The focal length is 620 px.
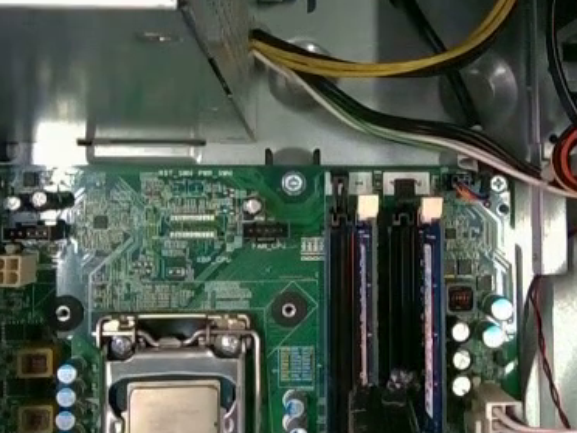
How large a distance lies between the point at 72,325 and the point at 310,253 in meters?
0.083

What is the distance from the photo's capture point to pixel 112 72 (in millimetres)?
109

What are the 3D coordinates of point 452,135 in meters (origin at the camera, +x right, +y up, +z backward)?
(0.058, 0.028, -0.211)

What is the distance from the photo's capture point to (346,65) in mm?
190

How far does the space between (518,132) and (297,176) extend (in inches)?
3.38

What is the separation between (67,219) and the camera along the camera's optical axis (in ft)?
0.705

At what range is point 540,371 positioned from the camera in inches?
8.93

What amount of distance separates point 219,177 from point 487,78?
107mm

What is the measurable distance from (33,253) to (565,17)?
200 mm

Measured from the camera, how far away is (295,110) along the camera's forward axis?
0.734 ft

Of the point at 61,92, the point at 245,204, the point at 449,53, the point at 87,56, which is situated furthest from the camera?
the point at 245,204

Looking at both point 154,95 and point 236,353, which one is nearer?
point 154,95

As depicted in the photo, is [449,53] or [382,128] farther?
[382,128]

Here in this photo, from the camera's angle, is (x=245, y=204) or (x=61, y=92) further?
(x=245, y=204)

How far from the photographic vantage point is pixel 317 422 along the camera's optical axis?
0.706 feet

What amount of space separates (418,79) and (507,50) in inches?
1.46

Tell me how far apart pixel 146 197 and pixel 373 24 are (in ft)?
0.340

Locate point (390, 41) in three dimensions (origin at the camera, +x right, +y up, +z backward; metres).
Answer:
(0.038, 0.066, -0.224)

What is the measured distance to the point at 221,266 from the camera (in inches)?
8.47

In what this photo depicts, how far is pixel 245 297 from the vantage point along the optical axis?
21.5 cm

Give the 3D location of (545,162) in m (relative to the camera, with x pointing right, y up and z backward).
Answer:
(0.094, 0.020, -0.217)

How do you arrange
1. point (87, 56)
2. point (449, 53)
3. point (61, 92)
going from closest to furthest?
point (87, 56)
point (61, 92)
point (449, 53)

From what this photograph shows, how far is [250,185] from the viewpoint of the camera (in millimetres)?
215
